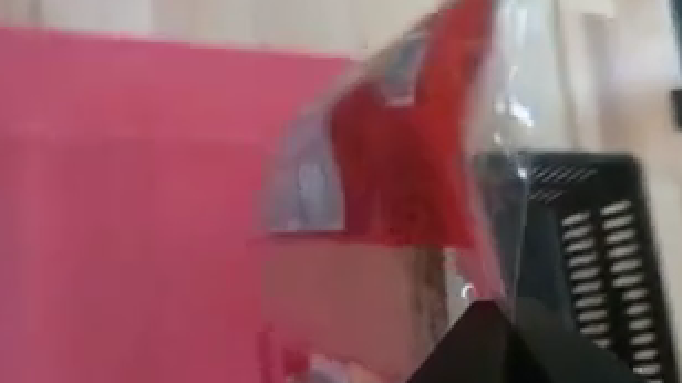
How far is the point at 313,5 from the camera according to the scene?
0.333 m

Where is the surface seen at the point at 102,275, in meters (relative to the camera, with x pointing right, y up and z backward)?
(-0.084, -0.030, -0.270)

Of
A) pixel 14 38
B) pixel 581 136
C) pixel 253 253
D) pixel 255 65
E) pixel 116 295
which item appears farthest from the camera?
pixel 581 136

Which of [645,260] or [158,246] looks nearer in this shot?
[158,246]

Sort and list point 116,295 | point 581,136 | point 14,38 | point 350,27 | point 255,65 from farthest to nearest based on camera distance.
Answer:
1. point 581,136
2. point 350,27
3. point 116,295
4. point 255,65
5. point 14,38

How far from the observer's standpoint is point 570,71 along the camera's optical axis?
391 mm

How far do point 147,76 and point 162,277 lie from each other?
76 millimetres

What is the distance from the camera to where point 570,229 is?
34.8cm

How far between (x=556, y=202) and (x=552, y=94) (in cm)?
6.7

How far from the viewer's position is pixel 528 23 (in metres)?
0.386

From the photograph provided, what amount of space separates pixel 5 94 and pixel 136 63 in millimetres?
47

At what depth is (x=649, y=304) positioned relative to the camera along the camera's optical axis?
0.311m

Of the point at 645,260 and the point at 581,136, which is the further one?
the point at 581,136

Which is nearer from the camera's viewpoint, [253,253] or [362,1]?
[253,253]

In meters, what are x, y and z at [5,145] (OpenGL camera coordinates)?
(-0.115, 0.016, -0.267)

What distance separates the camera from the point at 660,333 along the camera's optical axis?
306 millimetres

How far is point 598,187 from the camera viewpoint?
33.3cm

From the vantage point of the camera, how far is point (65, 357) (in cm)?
25.8

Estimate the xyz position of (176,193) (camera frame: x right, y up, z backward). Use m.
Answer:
(-0.062, -0.001, -0.286)

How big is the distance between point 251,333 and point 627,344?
0.172m

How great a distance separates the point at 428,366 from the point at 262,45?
25.5 centimetres

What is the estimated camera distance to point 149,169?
0.931 ft

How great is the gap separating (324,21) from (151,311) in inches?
5.85
